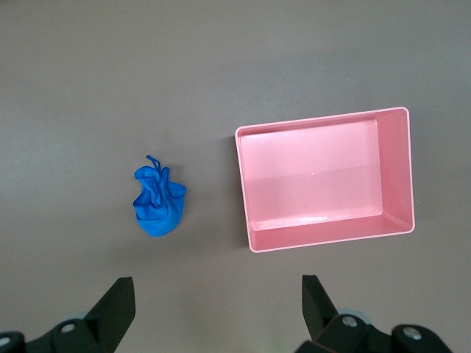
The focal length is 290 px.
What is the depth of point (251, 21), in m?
0.58
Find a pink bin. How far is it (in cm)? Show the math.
Pixel: (327, 179)
Opposite edges: (243, 190), (411, 169)
Apparent span = √((411 - 243)² + (190 - 169)²) = 169 px
Real span ≈ 33.4 cm
Depth = focal length · real span / apparent span = 290 · 33.4 / 169 = 57.3 cm
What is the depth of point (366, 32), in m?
0.59
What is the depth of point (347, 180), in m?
0.63
